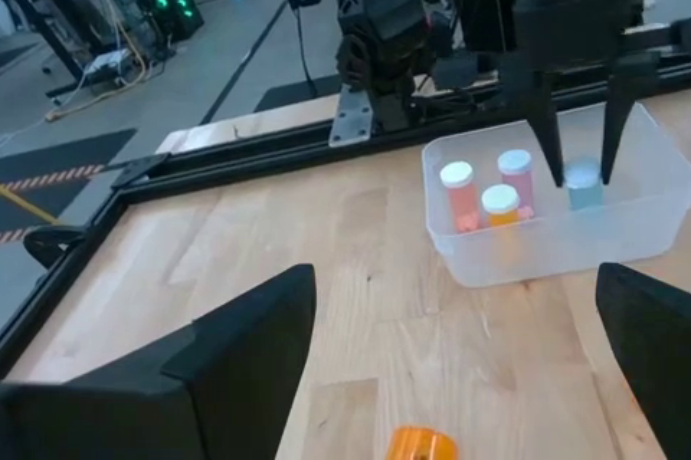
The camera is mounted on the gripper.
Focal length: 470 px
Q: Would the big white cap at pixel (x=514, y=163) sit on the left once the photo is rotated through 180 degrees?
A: Yes.
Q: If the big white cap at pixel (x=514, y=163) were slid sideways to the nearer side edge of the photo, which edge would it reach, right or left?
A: Right.
